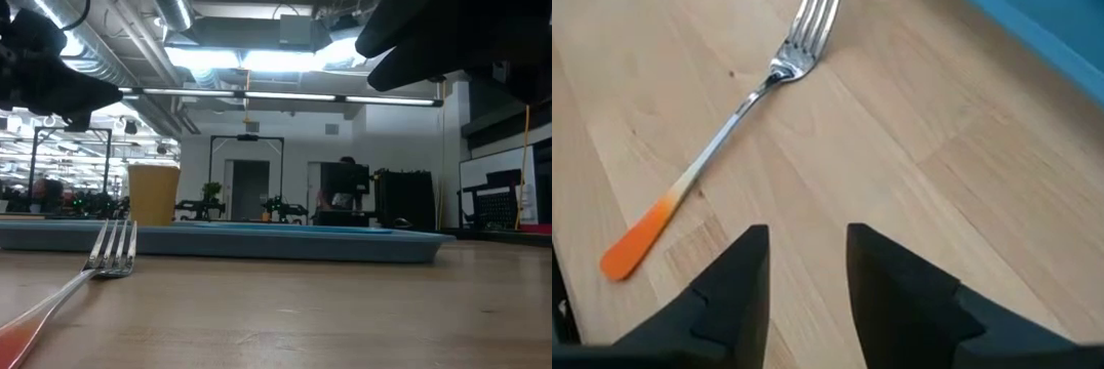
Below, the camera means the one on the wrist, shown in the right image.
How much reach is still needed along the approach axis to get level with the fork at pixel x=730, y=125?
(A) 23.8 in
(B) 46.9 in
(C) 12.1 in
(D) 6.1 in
D
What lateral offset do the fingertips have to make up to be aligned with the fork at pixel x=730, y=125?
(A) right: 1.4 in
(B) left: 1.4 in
B
